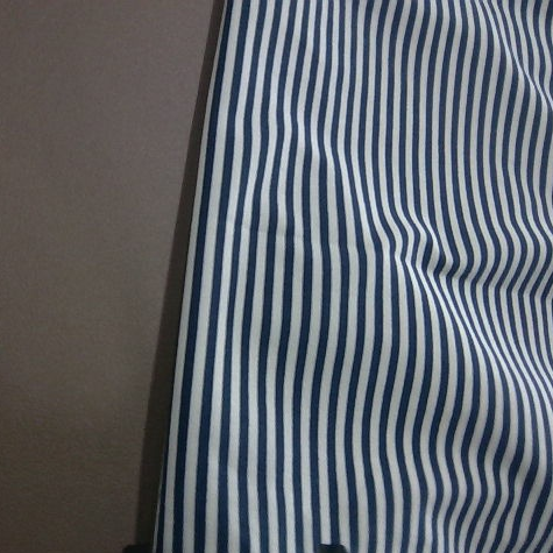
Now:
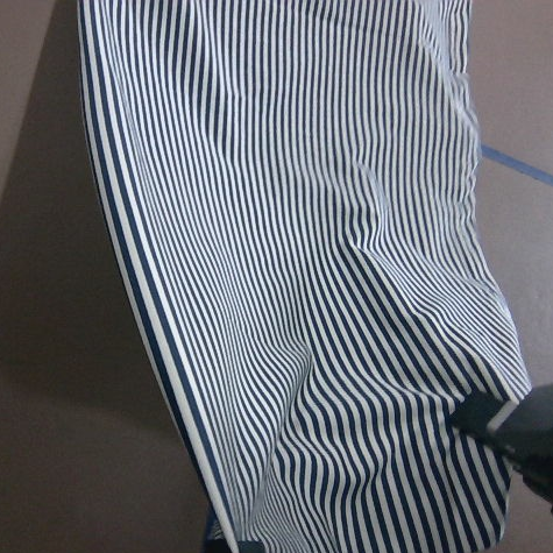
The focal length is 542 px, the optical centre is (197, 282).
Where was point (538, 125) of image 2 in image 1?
out of view
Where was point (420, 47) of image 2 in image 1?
out of view
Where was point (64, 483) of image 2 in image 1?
out of view
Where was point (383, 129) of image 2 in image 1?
out of view
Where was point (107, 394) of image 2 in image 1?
out of view
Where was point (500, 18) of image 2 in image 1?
out of view
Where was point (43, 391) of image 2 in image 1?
out of view
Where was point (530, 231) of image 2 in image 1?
out of view
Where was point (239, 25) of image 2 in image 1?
out of view
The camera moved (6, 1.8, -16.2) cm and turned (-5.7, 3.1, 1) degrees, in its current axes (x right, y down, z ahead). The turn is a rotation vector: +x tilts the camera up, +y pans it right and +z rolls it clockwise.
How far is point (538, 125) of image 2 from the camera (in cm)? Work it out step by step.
In image 1: out of view, so can't triangulate
Depth ~ 50.3 cm
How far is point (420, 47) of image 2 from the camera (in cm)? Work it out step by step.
In image 1: out of view, so can't triangulate
Depth ~ 44.0 cm
